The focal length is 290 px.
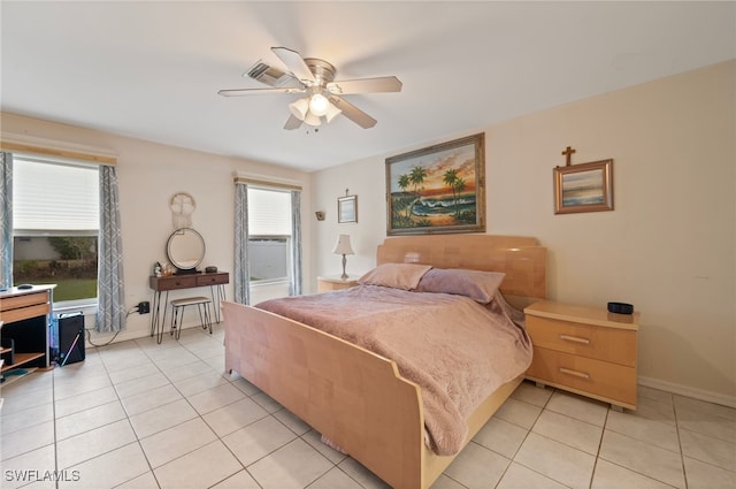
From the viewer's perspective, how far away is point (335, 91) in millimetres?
2000

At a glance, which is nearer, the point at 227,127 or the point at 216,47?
the point at 216,47

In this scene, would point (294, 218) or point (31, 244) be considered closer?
point (31, 244)

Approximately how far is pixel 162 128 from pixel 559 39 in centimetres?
380

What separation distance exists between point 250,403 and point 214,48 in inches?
98.1

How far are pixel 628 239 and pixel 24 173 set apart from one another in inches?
228

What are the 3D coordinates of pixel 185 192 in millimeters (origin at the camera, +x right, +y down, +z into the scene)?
(-2525, -717, 3951)

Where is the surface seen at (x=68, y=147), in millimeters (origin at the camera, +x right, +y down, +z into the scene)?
(-3196, -1031, 3043)

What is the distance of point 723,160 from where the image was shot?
2.04m

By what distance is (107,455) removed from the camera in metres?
1.61

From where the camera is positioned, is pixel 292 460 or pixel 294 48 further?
pixel 294 48

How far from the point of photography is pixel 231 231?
172 inches

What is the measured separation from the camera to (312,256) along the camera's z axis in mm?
5383

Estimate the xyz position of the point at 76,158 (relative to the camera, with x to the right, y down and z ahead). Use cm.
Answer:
(-314, -93, 308)

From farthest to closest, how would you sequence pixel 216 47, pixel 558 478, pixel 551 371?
pixel 551 371
pixel 216 47
pixel 558 478

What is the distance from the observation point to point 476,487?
140 cm

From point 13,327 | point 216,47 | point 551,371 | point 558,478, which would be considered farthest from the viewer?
point 13,327

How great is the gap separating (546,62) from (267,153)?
11.4 feet

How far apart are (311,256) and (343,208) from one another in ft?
4.01

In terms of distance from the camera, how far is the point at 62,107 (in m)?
2.70

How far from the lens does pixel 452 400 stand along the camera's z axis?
1.39 meters

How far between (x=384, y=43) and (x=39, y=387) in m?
3.79

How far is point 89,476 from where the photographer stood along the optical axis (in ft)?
4.81
